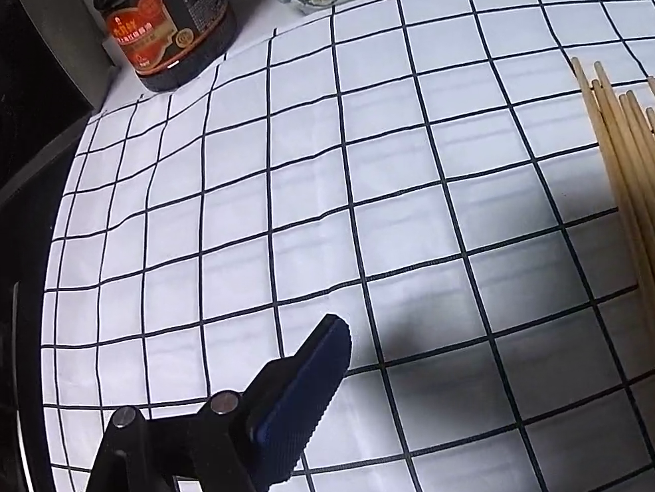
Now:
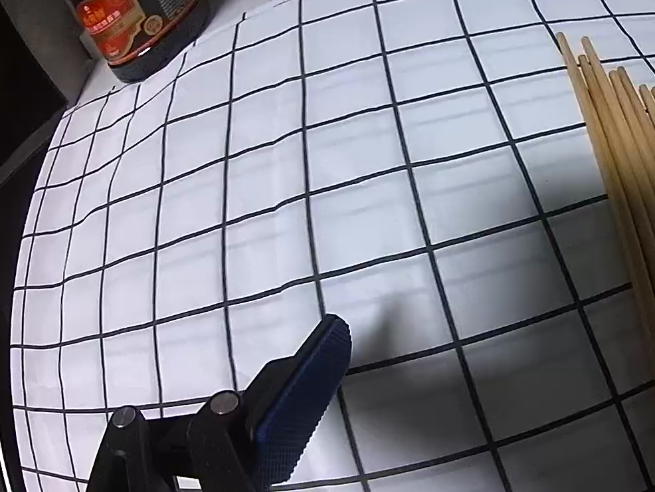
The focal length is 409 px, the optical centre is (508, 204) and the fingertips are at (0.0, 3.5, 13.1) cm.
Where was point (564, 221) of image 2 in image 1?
[580, 231]
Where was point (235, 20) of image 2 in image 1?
[266, 35]
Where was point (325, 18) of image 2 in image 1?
[357, 39]
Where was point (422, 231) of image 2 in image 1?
[457, 239]
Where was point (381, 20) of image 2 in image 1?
[410, 42]
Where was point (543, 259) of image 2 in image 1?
[563, 263]
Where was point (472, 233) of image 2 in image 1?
[501, 241]
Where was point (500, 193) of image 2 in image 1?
[524, 206]
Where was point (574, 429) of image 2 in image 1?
[589, 409]
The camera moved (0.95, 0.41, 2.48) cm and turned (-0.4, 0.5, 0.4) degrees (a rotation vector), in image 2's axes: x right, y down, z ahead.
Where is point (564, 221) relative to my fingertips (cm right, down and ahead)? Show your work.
In image 1: (580, 231)
Lens distortion: too large to triangulate
Estimated depth: about 16.6 cm
Right of the camera = (x - centre x) * depth / focal length = (564 - 508) * 16.6 / 409 = 2.3 cm
Down from the camera = (y - centre y) * depth / focal length = (221 - 204) * 16.6 / 409 = 0.7 cm
Offset = (right, down, depth) - fingertips = (2.3, 0.7, 16.6) - (0.0, 3.5, 13.1) = (2.3, -2.8, 3.5) cm
Would closing now pinch that exact spot? no
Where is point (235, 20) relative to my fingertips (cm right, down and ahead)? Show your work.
In image 1: (266, 35)
Lens distortion: too large to triangulate
Estimated depth: about 21.3 cm
Right of the camera: about -18.8 cm
Down from the camera: about -12.7 cm
Offset = (right, down, depth) - fingertips = (-18.8, -12.7, 21.3) - (0.0, 3.5, 13.1) = (-18.8, -16.2, 8.2) cm
Would closing now pinch that exact spot? no
